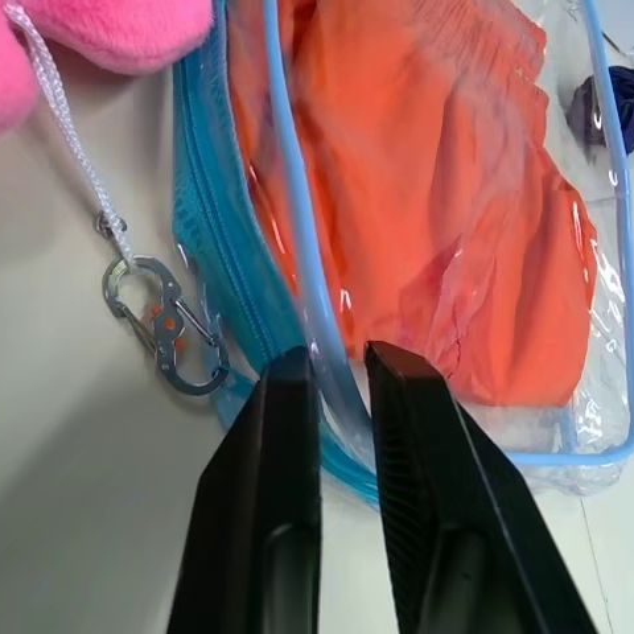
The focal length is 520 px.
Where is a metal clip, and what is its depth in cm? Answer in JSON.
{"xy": [160, 340], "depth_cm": 11.4}
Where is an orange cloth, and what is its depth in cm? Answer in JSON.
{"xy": [456, 234], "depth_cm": 15.7}
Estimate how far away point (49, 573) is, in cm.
8.7
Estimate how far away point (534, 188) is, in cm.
19.6
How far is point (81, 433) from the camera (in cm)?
9.7
